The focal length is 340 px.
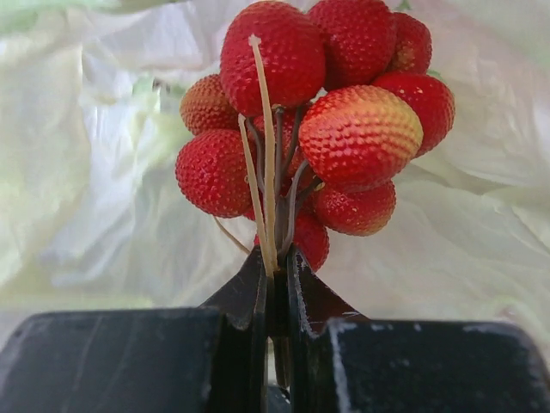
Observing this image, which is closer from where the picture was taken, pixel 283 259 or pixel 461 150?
pixel 283 259

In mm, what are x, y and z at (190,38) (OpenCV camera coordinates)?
(-101, -190, 368)

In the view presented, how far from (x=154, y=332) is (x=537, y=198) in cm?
31.6

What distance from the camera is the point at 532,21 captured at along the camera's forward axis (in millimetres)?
288

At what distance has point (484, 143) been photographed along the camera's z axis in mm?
297

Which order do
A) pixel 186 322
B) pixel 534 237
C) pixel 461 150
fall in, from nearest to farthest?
pixel 186 322 → pixel 534 237 → pixel 461 150

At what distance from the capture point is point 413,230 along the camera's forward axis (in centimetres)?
32.5

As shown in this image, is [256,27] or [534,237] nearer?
[256,27]

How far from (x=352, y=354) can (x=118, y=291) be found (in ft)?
1.12

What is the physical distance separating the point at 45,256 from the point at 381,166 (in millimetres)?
355

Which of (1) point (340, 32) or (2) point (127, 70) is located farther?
(2) point (127, 70)

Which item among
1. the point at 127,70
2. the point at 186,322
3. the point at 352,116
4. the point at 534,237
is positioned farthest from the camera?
the point at 127,70

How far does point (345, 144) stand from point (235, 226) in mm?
211

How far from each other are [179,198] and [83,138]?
0.14 metres

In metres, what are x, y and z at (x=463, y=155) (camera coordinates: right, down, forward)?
(0.167, -0.052, 0.307)

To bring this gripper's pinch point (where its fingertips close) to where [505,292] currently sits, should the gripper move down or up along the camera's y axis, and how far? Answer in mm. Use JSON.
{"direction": "down", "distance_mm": 47}

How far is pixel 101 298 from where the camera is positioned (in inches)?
12.78

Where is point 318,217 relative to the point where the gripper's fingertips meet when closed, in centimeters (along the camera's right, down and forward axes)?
(1.8, -1.6, 0.1)

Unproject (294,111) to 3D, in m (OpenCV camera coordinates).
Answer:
(0.005, -0.038, 0.127)

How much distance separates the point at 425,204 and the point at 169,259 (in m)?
0.25

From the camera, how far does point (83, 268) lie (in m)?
0.33

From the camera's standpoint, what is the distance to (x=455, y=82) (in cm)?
32.4

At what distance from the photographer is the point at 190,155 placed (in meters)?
0.14

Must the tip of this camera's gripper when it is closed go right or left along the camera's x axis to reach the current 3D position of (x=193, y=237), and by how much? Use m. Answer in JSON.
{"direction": "left", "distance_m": 0.082}

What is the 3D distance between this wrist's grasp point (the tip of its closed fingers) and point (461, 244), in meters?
0.22

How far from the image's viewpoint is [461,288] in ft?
0.95

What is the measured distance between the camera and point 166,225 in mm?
322
